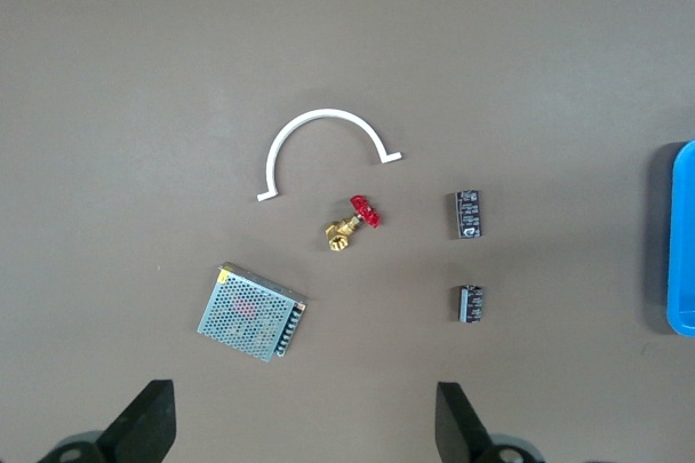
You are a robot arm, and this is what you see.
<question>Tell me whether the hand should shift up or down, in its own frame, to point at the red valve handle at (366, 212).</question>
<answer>up</answer>
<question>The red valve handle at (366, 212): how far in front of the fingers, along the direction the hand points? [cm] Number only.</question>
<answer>41.6</answer>
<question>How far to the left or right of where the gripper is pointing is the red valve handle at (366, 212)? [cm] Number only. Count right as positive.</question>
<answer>+5.3</answer>
